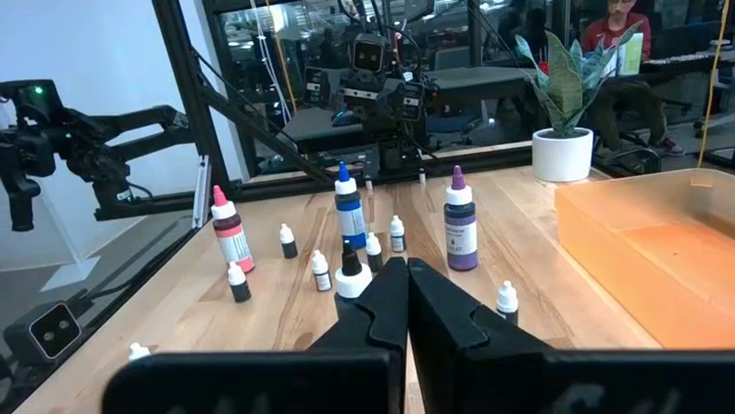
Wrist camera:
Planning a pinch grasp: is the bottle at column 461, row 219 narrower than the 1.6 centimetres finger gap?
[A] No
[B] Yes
A
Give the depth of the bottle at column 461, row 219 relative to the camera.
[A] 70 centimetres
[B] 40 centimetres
B
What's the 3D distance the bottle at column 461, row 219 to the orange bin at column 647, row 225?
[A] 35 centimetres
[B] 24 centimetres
B
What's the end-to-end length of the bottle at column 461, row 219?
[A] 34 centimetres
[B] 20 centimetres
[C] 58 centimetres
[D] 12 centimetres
D
